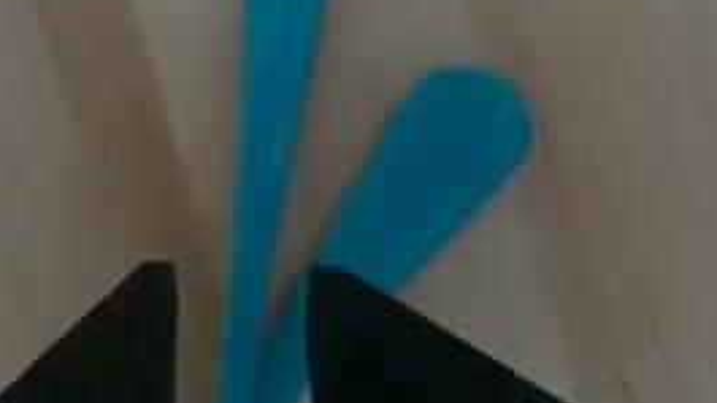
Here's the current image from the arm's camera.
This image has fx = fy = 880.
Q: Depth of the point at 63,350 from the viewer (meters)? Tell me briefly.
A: It's about 0.076 meters away.
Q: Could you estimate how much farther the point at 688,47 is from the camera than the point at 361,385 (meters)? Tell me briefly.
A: 0.042 meters farther.
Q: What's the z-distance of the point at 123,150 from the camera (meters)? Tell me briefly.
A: Estimated at 0.119 meters.
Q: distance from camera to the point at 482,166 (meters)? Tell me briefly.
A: The camera is 0.122 meters from the point at 482,166.
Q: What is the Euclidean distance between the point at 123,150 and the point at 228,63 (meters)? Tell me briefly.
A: Looks like 0.019 meters.
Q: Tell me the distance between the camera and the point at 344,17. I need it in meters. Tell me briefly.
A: It's roughly 0.120 meters from the lens.
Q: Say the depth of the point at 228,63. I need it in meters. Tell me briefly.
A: Approximately 0.119 meters.
